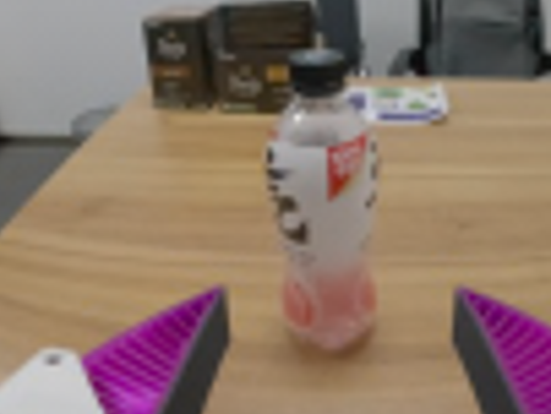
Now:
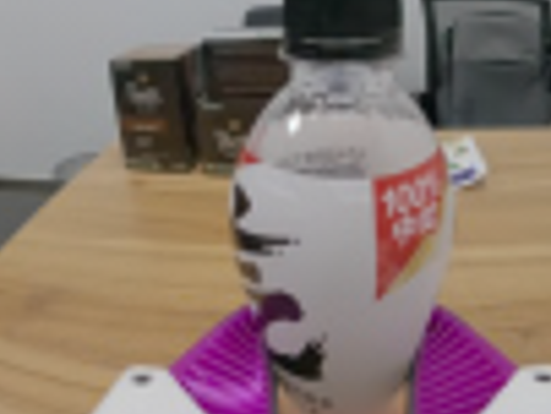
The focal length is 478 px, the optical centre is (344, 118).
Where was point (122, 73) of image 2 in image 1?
[154, 30]
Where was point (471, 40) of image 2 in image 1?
[459, 2]
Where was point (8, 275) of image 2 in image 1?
[63, 191]
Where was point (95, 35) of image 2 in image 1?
out of view
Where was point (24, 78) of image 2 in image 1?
[41, 39]
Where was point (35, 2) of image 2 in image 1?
out of view
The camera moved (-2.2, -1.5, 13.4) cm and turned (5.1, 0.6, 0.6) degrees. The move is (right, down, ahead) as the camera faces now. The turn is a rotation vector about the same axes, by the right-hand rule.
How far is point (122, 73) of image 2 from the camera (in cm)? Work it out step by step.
Same point in image 1: (154, 30)
Lens distortion: too large to triangulate
Estimated depth: about 53.5 cm
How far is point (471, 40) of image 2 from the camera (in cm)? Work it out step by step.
Same point in image 1: (459, 2)
Lens distortion: small
With the camera's turn undone = (459, 2) rotated by (-5.1, -0.6, -0.6) degrees = (451, 45)
Disparity in x = 451 - 471 = -20 px
Pixels from centre = 451 - 344 = 107 px
Depth = (focal length * move right - pixels from centre * move ahead) / disparity = (478 * (-2.2) - 107 * 13.4) / (-20) = (-1051.6 - 1433.8) / (-20) = -2485.4 / (-20) = 124.3 cm
